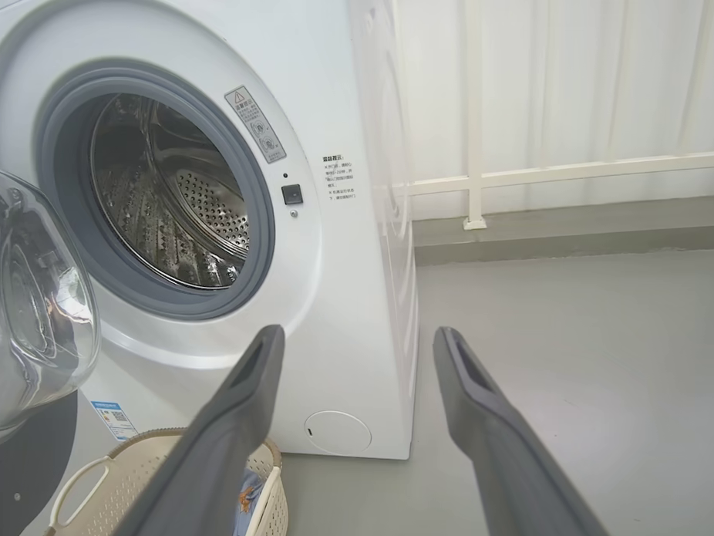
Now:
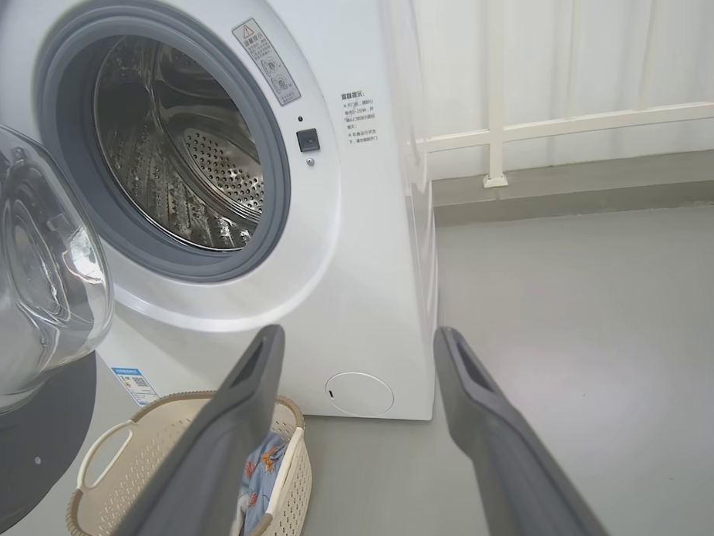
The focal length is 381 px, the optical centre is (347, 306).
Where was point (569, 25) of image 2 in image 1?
[542, 83]
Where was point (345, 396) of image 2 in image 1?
[323, 434]
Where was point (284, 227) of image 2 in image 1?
[268, 270]
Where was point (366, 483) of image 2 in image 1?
[342, 524]
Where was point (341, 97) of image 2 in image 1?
[323, 159]
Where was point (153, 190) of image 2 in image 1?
[143, 227]
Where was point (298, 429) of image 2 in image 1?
[275, 468]
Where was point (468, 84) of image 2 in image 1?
[449, 133]
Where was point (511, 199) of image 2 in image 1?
[489, 241]
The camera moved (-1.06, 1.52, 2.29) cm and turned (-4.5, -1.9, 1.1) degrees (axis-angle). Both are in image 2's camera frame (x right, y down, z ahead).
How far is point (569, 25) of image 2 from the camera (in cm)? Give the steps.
Match in image 1: (542, 83)
Lens distortion: too large to triangulate
Estimated depth ≈ 100.7 cm
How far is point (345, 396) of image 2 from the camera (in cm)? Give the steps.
Match in image 1: (323, 434)
Lens distortion: small
Without the rotation = (323, 434) rotated by (4.5, 1.9, -1.1) degrees = (338, 402)
Shift in x = 338 − 345 = -7 px, too small to triangulate
Estimated depth ≈ 60.8 cm
